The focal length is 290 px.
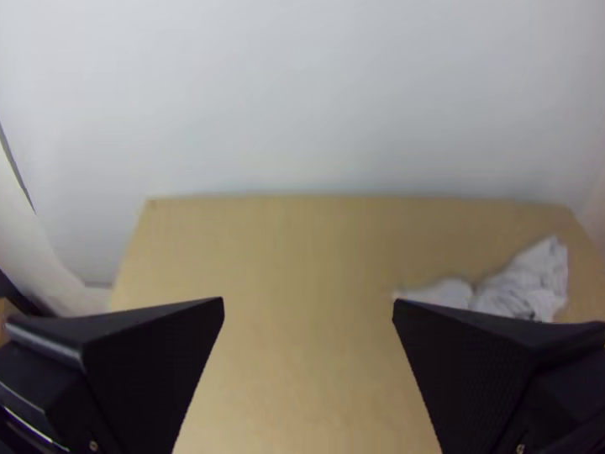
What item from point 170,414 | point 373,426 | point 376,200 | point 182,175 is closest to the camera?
point 170,414

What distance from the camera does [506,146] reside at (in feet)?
1.81

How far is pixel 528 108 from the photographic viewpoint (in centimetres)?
47.5

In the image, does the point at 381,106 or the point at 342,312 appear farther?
the point at 381,106

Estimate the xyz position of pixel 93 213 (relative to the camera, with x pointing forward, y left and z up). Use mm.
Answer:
(579, 513, 34)

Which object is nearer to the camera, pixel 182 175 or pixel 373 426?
pixel 373 426

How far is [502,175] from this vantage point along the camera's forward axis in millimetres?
616

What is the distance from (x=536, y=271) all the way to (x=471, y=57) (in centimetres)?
44.3

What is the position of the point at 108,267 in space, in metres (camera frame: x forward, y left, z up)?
(0.730, 0.584, -0.121)

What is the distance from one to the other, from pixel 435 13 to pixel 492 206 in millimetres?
482

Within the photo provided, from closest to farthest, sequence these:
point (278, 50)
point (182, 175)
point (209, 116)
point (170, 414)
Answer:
point (170, 414) → point (278, 50) → point (209, 116) → point (182, 175)

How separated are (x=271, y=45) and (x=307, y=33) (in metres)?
0.06

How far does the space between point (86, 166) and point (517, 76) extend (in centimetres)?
93.0

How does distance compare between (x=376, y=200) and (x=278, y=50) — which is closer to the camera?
(x=278, y=50)

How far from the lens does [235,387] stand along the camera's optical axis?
1.063 feet

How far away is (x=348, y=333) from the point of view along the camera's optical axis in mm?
388

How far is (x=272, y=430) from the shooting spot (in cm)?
28.7

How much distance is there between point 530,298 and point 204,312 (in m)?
0.51

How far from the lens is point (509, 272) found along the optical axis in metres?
0.45

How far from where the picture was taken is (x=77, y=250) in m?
0.67

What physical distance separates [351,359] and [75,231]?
748 mm

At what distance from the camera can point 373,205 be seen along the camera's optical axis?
583 millimetres

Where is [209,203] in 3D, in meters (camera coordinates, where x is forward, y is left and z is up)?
(0.560, 0.185, 0.046)
